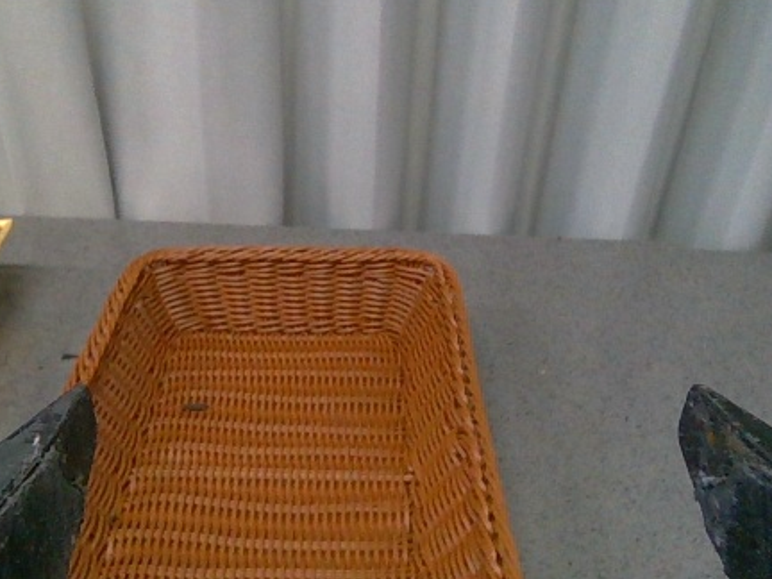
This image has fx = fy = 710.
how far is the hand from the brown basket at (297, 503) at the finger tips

337 mm.

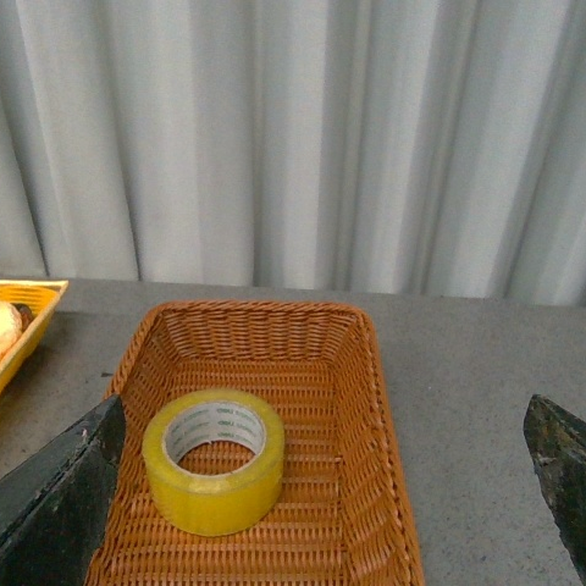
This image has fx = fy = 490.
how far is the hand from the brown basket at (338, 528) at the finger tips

315 mm.

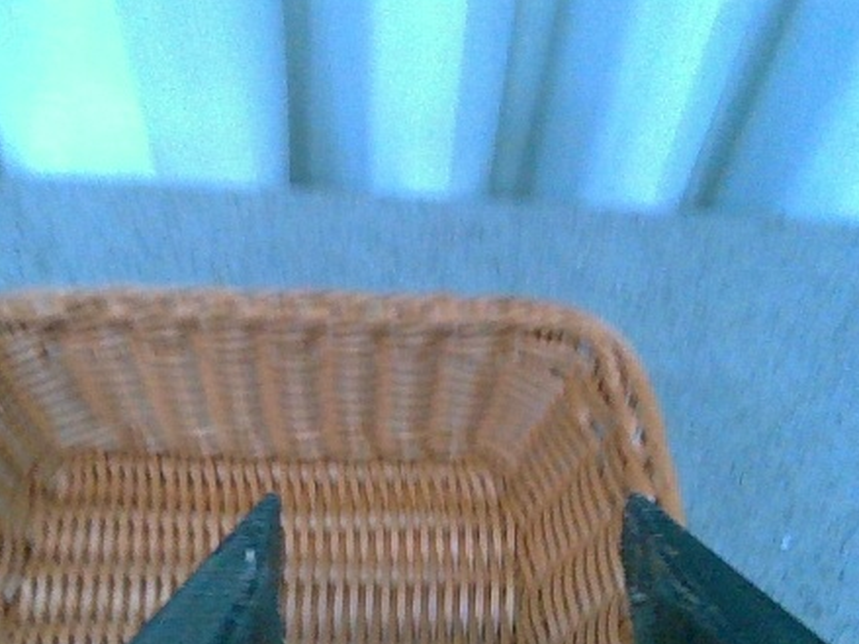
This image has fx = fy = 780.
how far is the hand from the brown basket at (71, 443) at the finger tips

228 mm.

